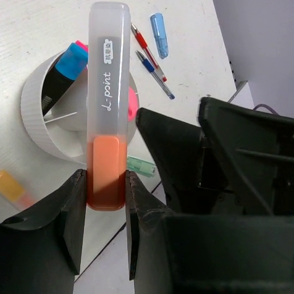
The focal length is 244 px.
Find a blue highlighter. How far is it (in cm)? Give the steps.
Pixel: (160, 34)
Endpoints: (155, 14), (164, 58)
Size in pixels = √((164 - 155)² + (58 - 14)²) = 45 px
Physical size ≈ 8.6 cm
Depth = focal length · physical size / size in pixels = 244 · 8.6 / 45 = 46.6 cm
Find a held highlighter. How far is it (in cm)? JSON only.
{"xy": [108, 121], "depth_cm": 13.6}
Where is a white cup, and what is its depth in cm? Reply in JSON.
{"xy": [32, 100], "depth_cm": 27.4}
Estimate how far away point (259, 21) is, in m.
0.64
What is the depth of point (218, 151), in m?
0.13
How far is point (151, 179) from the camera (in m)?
0.51
